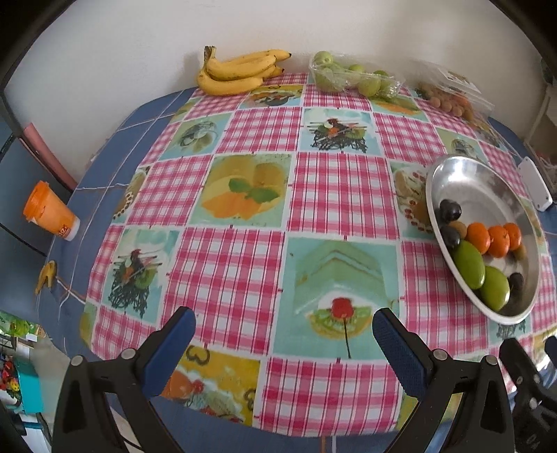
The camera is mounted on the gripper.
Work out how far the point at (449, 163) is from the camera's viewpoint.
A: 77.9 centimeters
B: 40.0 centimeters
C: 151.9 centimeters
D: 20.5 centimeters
D
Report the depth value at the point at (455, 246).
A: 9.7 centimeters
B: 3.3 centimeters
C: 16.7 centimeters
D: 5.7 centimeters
C
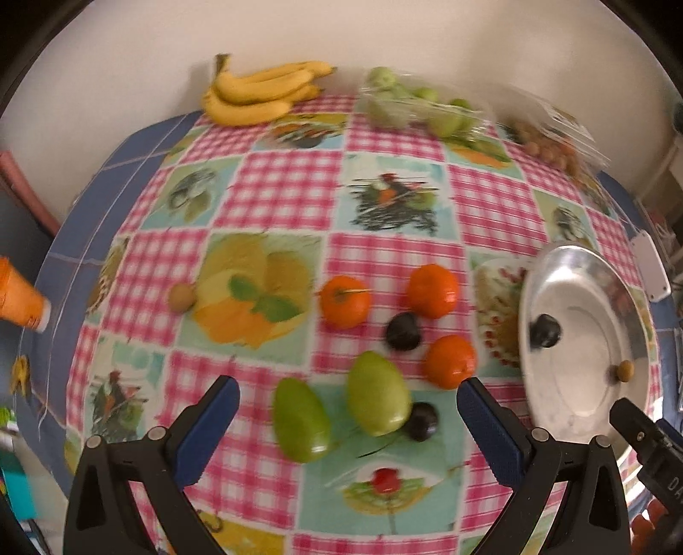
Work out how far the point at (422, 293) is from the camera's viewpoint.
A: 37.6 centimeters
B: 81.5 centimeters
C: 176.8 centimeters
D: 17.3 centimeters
D
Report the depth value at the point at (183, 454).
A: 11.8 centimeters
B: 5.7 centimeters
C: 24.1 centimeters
B
